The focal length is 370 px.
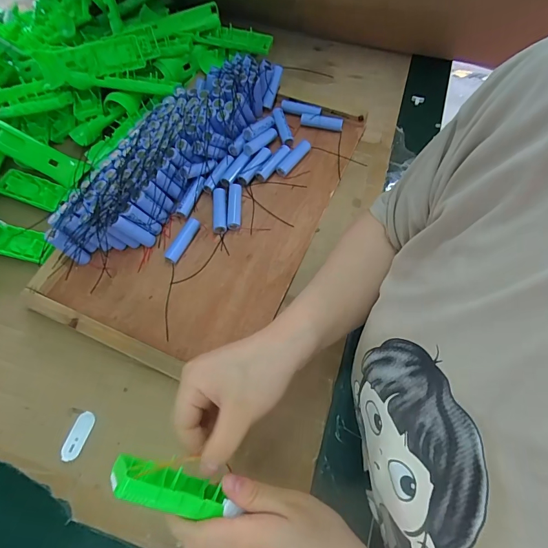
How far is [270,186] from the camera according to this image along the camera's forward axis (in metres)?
0.528

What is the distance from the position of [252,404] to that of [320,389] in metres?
0.179

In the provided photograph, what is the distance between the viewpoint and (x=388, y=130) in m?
0.603

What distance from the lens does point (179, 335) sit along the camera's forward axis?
457mm

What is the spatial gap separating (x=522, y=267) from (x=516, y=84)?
107mm

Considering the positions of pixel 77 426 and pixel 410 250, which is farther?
pixel 77 426

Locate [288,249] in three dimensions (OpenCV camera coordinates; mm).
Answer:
(20, -33, 497)

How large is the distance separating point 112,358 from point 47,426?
9.3 cm

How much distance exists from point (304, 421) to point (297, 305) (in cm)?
16.2

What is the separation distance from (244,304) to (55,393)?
0.780 ft

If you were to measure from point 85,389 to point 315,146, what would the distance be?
0.449m

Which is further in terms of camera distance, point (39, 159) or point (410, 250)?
point (39, 159)

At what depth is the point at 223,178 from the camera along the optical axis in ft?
1.738

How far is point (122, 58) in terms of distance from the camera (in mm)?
549

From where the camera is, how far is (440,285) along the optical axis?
9.66 inches

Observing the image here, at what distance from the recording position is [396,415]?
27.0 centimetres

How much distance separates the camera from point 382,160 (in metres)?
0.567

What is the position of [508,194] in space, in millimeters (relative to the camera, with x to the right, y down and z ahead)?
(134, -45, 208)

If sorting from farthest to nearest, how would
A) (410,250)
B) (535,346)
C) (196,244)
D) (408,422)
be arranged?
(196,244)
(410,250)
(408,422)
(535,346)

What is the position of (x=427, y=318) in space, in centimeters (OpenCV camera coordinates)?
(10.4, 3.0, 25.2)

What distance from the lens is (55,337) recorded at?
46.7 centimetres

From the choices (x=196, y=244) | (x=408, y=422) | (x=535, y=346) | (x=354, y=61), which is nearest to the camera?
(x=535, y=346)

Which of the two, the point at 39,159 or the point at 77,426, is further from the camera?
the point at 39,159
